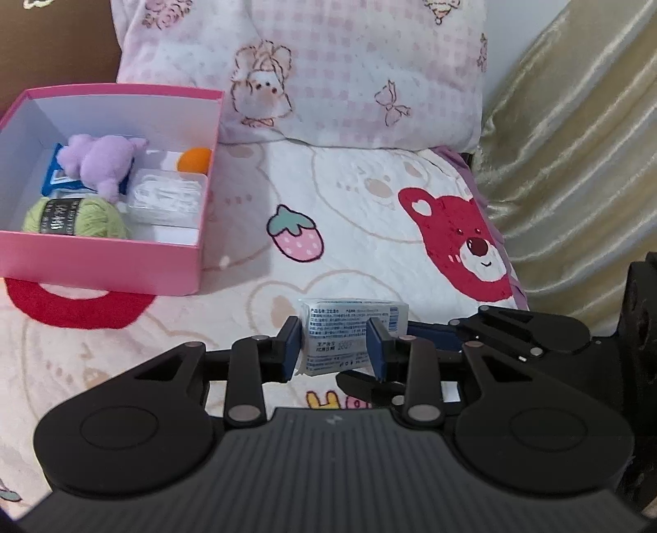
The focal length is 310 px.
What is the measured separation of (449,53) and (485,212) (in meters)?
0.310

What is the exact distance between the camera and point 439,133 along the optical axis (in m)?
0.505

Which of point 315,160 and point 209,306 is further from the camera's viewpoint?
point 315,160

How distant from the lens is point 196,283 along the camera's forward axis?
259 millimetres

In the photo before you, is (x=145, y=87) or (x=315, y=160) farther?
(x=315, y=160)

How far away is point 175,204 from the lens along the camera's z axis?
0.304 m

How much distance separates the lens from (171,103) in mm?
289

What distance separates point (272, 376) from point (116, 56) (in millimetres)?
479

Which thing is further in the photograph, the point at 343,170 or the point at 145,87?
the point at 343,170

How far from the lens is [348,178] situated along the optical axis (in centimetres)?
44.4

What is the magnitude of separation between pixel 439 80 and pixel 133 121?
0.475m

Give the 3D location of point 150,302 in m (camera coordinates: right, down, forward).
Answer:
(-0.181, 0.049, 0.265)

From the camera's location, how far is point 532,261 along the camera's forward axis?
682 mm

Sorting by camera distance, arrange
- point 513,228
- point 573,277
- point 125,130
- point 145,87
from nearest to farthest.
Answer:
point 145,87
point 125,130
point 573,277
point 513,228

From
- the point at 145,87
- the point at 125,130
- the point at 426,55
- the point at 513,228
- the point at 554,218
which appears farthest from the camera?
the point at 513,228

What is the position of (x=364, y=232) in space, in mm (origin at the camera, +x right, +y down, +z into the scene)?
(44, -27, 406)

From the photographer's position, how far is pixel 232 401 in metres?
0.063

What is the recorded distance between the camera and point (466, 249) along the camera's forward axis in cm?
45.6

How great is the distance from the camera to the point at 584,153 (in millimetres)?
550

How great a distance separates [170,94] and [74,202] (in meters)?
0.160

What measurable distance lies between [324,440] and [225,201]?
0.344m

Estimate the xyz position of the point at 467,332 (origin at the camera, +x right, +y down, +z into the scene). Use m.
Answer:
(0.086, 0.051, 0.177)

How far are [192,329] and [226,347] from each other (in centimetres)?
3.8
